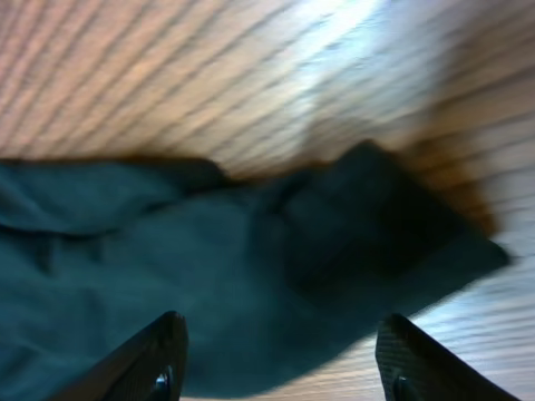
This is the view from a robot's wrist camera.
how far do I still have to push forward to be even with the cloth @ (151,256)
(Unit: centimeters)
7.1 centimeters.
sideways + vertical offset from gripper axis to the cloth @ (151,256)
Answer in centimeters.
Left: 6.1 centimeters, down: 2.4 centimeters.
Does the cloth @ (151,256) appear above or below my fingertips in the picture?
Above.
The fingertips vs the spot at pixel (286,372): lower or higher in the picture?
Higher.
